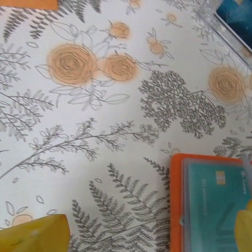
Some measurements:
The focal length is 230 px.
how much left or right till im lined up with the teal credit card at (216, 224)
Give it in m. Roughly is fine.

Right by 0.05 m.

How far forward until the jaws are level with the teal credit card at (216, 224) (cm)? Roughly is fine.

6 cm.

